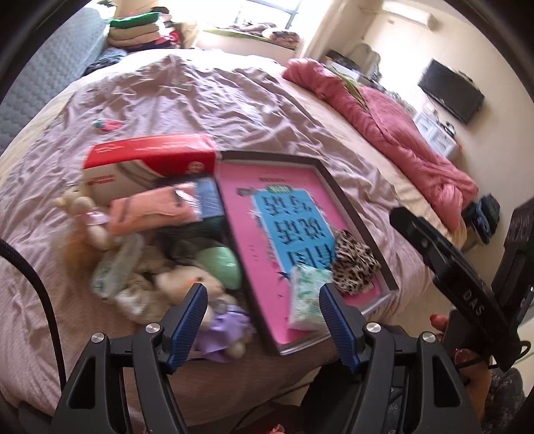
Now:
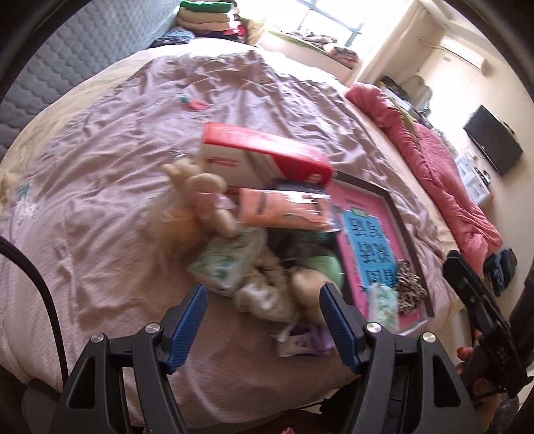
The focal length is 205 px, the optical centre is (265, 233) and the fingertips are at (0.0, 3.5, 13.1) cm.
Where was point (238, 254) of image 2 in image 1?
[113, 263]
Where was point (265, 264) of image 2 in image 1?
[149, 268]
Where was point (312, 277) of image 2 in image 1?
[180, 275]
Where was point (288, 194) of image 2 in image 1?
[151, 193]
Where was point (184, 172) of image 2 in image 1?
[68, 201]
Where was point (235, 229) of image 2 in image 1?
[106, 242]
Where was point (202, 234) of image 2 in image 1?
[93, 252]
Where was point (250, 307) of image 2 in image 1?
[124, 314]
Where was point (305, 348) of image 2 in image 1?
[198, 351]
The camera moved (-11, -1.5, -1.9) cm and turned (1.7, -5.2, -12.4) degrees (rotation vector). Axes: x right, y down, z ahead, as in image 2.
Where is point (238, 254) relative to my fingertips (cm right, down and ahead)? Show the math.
In image 1: (113, 263)
Lens distortion: too large to triangulate
Depth ≈ 18.8 cm
Right of the camera = (x - centre x) * depth / focal length = (238 - 265) * 18.8 / 205 = -2.5 cm
Down from the camera = (y - centre y) * depth / focal length = (254 - 233) * 18.8 / 205 = 1.9 cm
From the fingertips = (right, down, depth) - fingertips = (-2.5, 1.9, 18.8) - (0.0, 3.5, 13.1) = (-2.5, -1.6, 5.7) cm
Between the fingers? no
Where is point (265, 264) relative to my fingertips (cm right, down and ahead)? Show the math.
In image 1: (149, 268)
Lens distortion: too large to triangulate
Depth ≈ 21.9 cm
Right of the camera = (x - centre x) * depth / focal length = (265 - 265) * 21.9 / 205 = 0.0 cm
Down from the camera = (y - centre y) * depth / focal length = (264 - 233) * 21.9 / 205 = 3.3 cm
From the fingertips = (right, down, depth) - fingertips = (0.0, 3.3, 21.9) - (0.0, 3.5, 13.1) = (0.0, -0.2, 8.8) cm
Between the fingers? no
